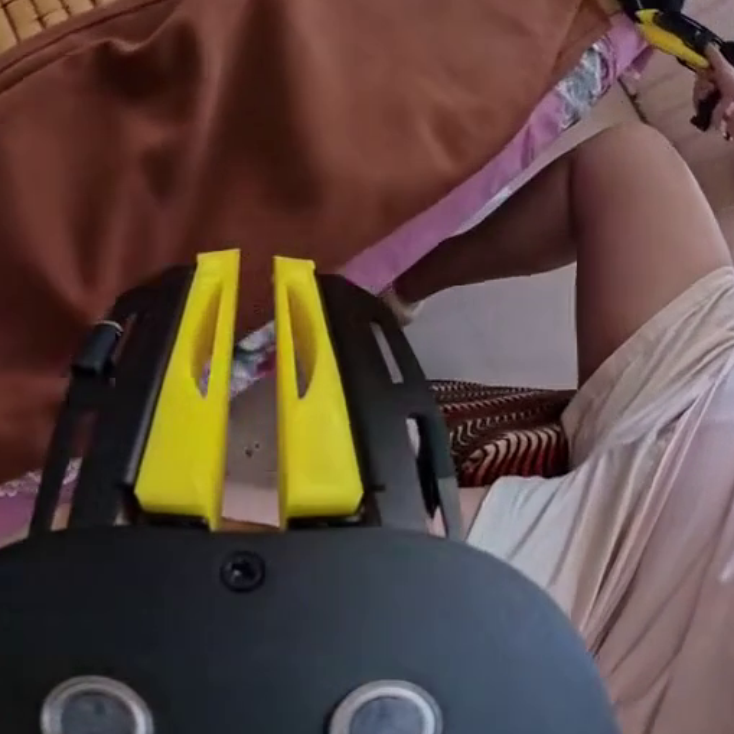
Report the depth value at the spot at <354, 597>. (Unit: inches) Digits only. 2.2
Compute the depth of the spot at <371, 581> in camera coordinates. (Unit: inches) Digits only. 2.3
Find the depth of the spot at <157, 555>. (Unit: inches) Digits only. 2.0
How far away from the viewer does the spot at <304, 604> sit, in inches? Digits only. 2.1
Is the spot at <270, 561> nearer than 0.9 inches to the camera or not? Nope.
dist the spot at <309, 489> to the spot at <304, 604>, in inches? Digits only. 0.9
